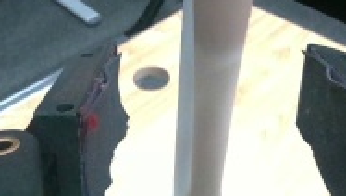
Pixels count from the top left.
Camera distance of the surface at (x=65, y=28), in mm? 1581 mm, roughly.
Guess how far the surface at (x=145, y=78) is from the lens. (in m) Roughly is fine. 0.54 m.
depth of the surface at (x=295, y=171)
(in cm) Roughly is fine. 44 cm from the camera.
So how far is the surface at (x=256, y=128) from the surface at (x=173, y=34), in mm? Around 210 mm, point to point.
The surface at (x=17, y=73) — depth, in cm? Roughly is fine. Roughly 140 cm from the viewpoint.
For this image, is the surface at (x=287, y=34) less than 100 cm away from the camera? Yes
